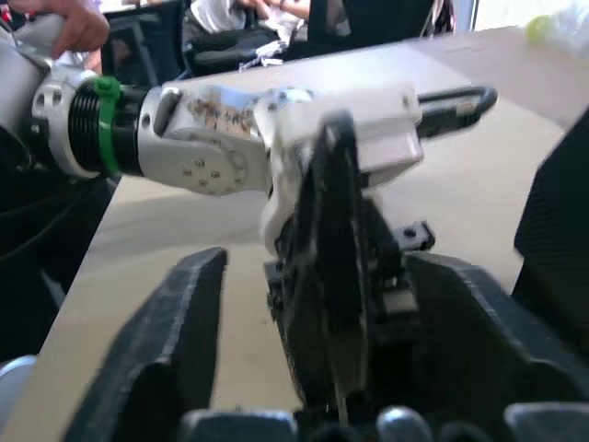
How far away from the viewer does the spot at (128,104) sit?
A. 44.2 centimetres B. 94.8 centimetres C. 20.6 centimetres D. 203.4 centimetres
C.
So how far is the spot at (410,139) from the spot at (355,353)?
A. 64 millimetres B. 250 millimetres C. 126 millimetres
A.
